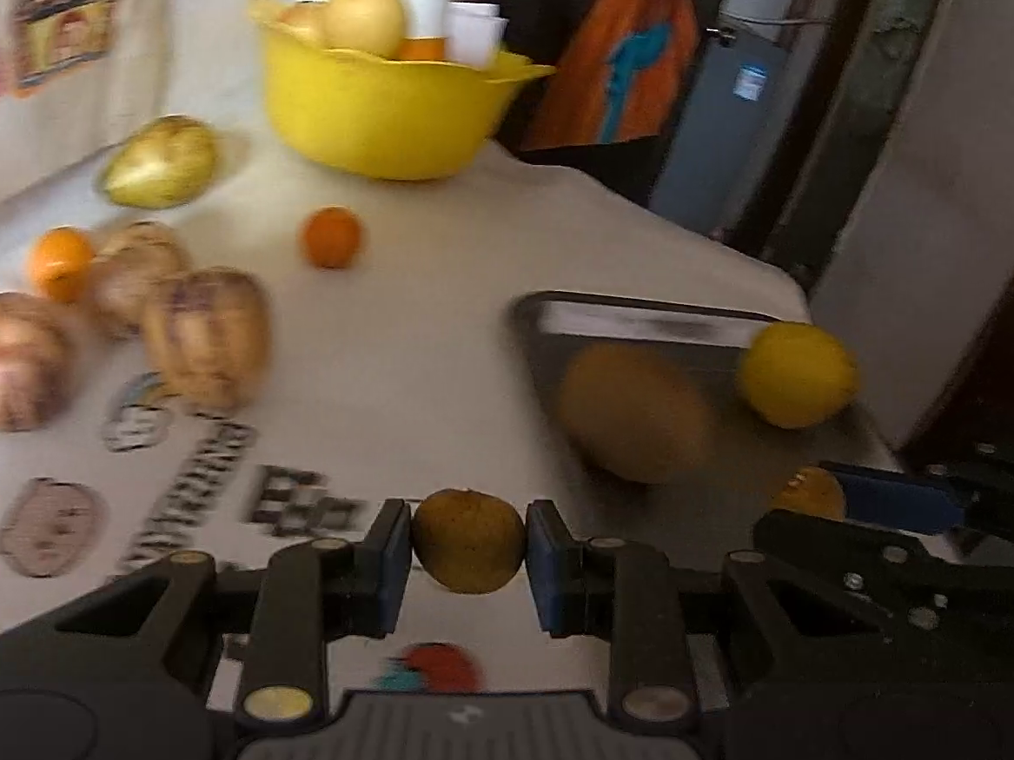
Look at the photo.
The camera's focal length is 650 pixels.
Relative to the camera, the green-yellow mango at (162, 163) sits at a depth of 30.7 centimetres.
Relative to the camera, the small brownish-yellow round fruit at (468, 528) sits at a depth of 14.3 centimetres.
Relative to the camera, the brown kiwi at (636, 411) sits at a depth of 23.9 centimetres.
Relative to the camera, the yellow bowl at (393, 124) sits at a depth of 38.2 centimetres.
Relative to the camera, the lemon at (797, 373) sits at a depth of 28.4 centimetres.
